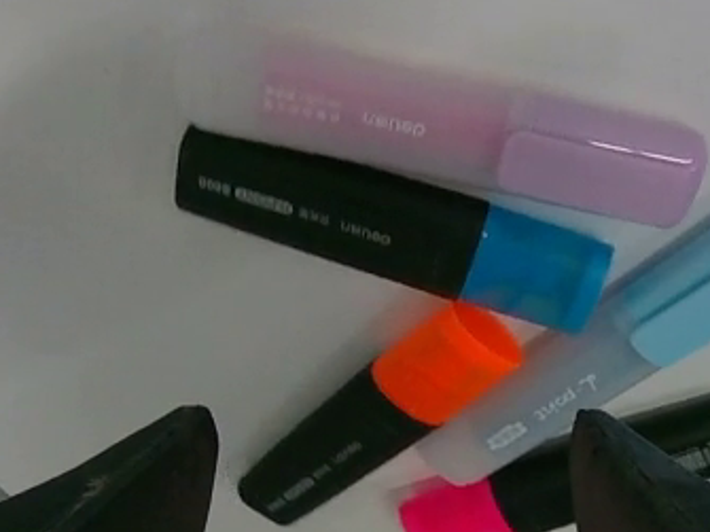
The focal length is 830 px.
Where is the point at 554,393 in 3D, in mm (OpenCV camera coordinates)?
(52, 33, 213)

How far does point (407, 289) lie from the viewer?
22.0 cm

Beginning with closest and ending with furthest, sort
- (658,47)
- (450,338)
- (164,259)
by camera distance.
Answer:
(658,47) < (450,338) < (164,259)

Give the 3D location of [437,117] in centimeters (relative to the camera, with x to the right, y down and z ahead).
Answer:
(1.8, -3.2, 18.2)

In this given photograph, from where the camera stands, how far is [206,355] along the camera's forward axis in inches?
9.68

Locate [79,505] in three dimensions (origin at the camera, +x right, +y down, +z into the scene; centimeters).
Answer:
(-3.3, 2.8, 9.9)

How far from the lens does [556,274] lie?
19.2cm

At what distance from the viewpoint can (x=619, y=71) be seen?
0.180m

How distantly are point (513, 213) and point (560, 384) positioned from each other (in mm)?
50

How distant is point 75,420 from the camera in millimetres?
271

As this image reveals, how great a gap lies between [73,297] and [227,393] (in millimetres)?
52

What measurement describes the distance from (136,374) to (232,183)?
85 mm

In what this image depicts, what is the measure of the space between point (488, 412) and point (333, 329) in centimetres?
4.9

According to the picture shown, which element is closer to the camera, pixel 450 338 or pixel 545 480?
pixel 450 338

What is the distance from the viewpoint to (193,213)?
0.685 ft

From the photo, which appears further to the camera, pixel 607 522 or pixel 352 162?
pixel 352 162

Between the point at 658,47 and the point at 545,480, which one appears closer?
the point at 658,47

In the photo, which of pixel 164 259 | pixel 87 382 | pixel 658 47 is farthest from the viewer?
pixel 87 382

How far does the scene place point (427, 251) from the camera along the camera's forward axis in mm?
195

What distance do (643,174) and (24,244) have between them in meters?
0.164

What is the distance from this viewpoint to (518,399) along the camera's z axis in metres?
0.218

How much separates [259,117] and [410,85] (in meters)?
0.034

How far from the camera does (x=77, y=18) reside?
19.7cm
